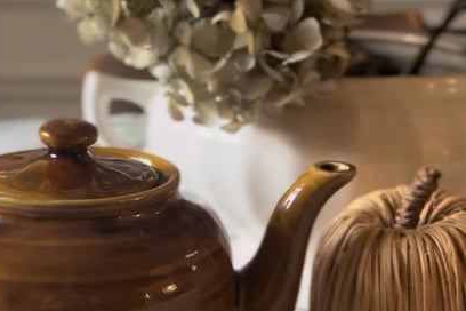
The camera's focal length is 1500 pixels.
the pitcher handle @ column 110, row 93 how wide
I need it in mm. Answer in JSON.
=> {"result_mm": 43}
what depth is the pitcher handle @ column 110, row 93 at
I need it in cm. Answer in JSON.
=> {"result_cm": 92.2}
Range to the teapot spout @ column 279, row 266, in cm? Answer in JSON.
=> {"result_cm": 70.7}
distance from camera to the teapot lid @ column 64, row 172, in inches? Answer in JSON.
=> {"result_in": 26.2}
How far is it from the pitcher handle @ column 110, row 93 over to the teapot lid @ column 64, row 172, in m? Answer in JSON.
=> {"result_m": 0.262}
